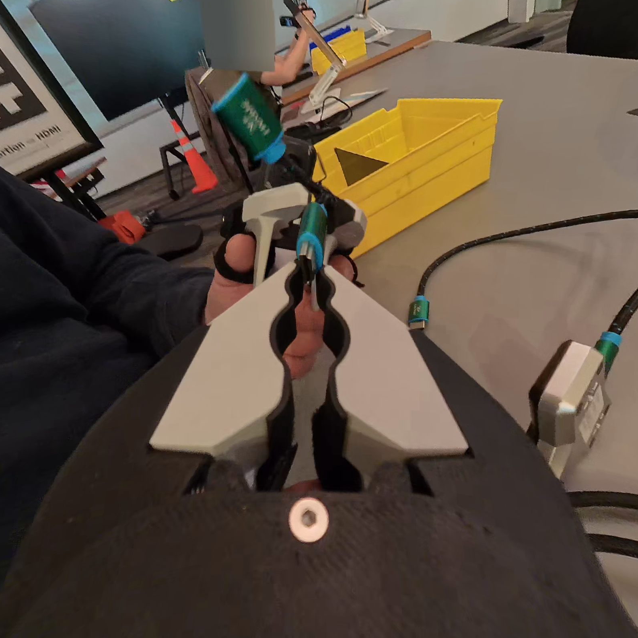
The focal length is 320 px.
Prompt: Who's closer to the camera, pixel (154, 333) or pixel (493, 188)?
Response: Pixel (154, 333)

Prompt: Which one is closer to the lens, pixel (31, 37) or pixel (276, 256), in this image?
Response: Pixel (276, 256)

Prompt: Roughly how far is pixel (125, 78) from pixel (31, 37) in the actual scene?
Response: About 164 cm

